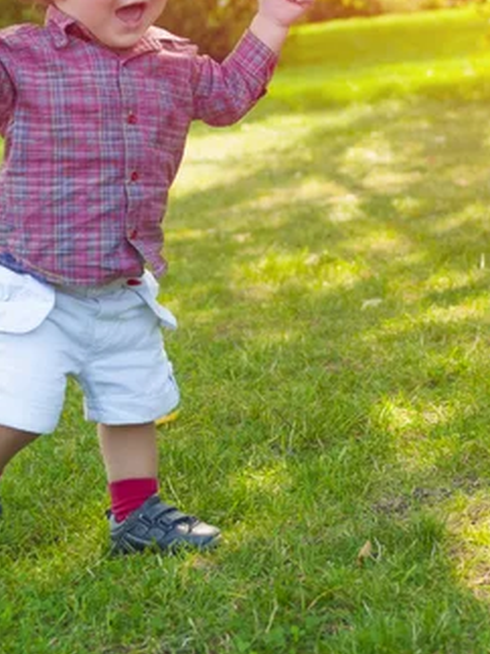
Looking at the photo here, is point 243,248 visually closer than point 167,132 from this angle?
No

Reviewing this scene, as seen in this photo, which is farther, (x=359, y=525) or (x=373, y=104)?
(x=373, y=104)

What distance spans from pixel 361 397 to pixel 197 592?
4.39 feet

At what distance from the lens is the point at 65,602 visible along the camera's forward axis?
9.85 feet

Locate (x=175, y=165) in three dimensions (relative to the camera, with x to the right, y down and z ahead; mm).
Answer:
(-156, -362, 3277)

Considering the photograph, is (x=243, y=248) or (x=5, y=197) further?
(x=243, y=248)

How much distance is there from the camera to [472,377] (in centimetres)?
432

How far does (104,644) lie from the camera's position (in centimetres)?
282

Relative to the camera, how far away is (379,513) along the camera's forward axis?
337 centimetres

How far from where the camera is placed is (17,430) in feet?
10.4

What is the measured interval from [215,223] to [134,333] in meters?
4.44

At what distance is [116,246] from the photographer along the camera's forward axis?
316cm

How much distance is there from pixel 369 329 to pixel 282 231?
222cm

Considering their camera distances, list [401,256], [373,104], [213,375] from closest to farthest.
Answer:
[213,375] < [401,256] < [373,104]

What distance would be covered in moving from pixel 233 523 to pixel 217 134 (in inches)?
376

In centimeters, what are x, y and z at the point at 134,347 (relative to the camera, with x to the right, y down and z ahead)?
(-25, 5, 330)

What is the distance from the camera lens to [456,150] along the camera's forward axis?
9.71 meters

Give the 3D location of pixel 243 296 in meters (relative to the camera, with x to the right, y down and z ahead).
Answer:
(0.00, -0.12, 5.78)

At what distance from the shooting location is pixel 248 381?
4.53 m

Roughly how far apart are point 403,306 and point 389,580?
2450 millimetres

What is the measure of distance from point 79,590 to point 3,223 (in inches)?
31.6

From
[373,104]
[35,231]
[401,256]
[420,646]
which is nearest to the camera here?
[420,646]

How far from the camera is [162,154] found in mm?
3211
